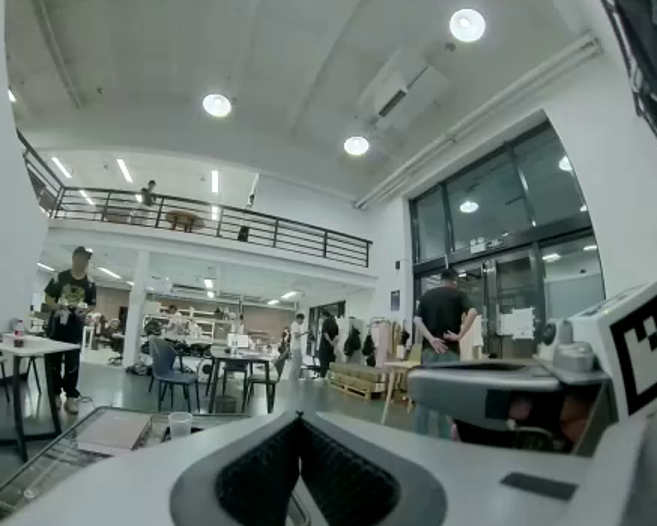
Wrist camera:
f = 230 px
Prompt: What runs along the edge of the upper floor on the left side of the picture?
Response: It is a dark railing with horizontal bars.

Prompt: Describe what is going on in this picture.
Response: A wide, fisheye view shows a large white room with a high ceiling and an upper level behind a dark railing. Several people are standing around, including one on the left wearing a cap and one on the right with their back to the camera. Tables, chairs and clothing racks fill the space, and the dark jaws of a gripper are at the bottom.

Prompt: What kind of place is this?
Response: A large indoor workspace with an upper level

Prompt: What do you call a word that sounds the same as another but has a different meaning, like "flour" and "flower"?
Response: A homophone

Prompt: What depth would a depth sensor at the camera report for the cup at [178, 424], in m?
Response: 0.41 metres

